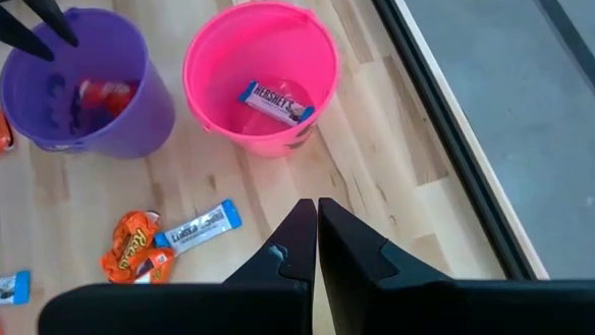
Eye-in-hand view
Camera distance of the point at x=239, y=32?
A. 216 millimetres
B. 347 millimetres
B

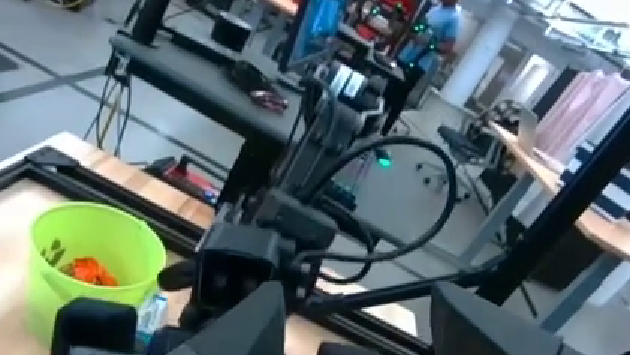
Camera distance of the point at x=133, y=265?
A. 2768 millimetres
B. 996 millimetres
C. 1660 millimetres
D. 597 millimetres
D

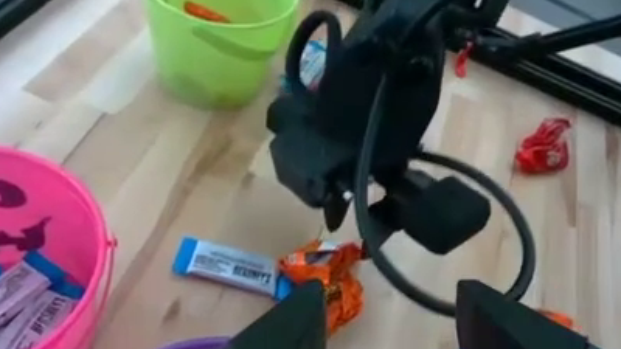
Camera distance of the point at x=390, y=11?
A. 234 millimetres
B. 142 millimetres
A

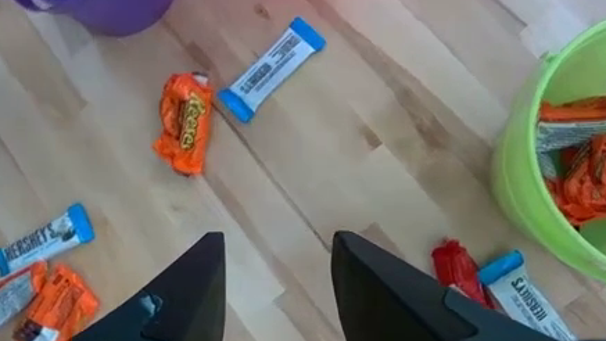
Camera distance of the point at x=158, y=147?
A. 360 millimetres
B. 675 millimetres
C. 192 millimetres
A

